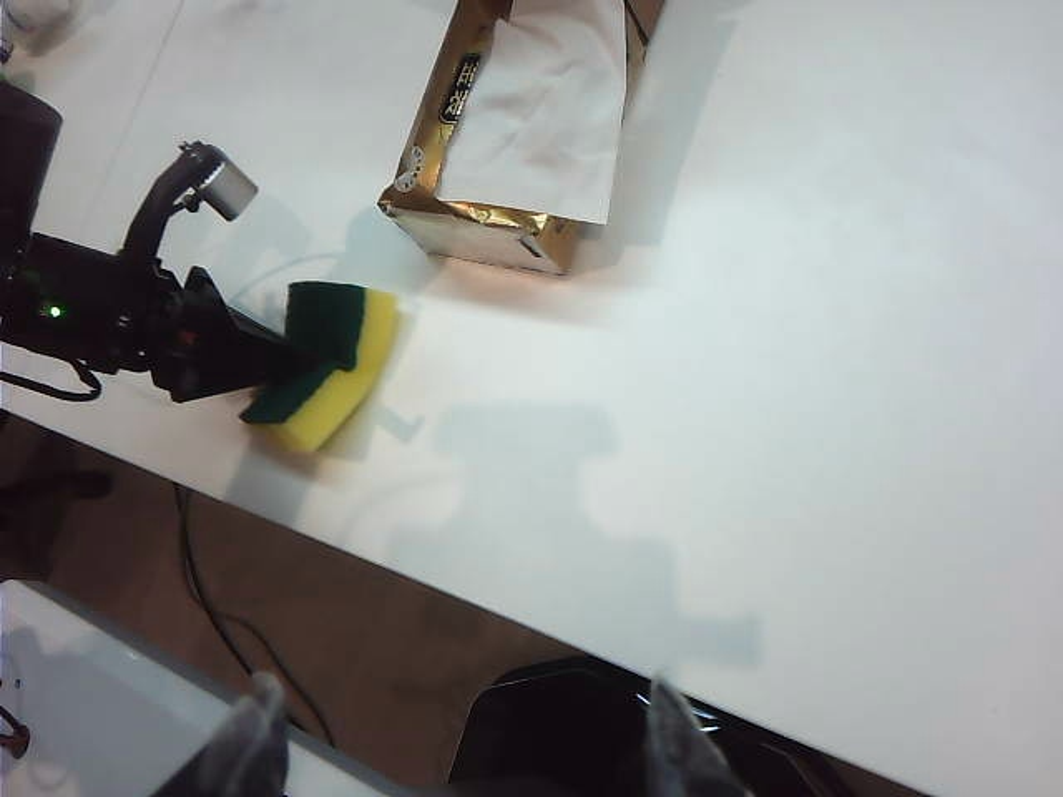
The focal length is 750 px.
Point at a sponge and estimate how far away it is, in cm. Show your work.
Location: (338, 322)
Opposite edges: (290, 447), (352, 285)
Size in the image = sqrt((352 - 290)**2 + (447 - 285)**2) = 173 px
Real size ~ 10.1 cm
Depth = focal length * real size / size in the image = 750 * 10.1 / 173 = 43.8 cm
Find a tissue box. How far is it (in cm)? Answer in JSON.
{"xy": [470, 231], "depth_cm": 38.8}
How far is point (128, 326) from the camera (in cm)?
37.4
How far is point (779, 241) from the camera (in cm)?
35.8
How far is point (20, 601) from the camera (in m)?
0.551
